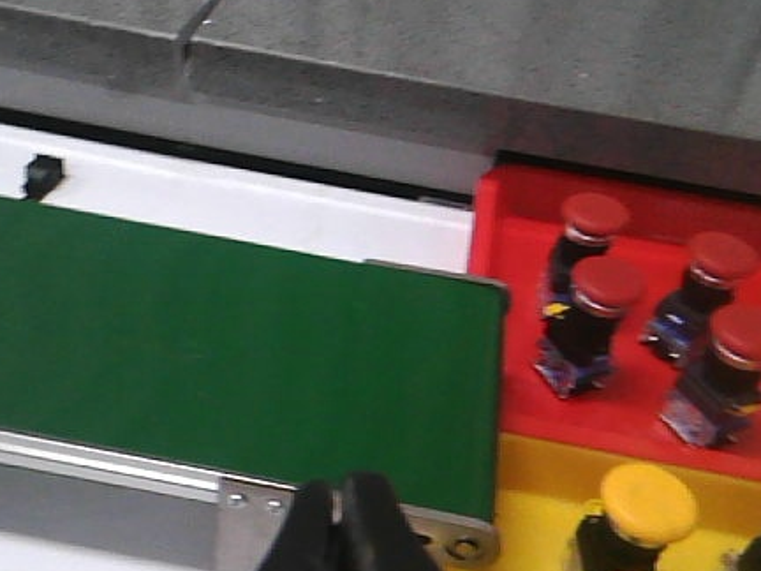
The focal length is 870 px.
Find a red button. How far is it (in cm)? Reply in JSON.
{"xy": [591, 214], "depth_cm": 49.2}
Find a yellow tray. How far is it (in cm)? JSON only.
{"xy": [546, 480], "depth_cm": 43.1}
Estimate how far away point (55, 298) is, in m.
0.41
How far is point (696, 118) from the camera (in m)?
0.55
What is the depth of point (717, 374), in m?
0.44
